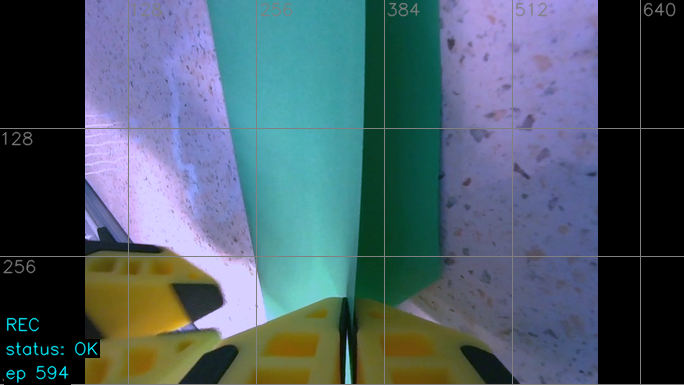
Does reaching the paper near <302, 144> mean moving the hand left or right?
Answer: Going by the photo, left.
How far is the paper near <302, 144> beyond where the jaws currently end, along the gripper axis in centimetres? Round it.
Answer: Around 4 centimeters forward.
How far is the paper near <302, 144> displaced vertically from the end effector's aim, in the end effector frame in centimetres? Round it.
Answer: Jog 4 centimeters up.
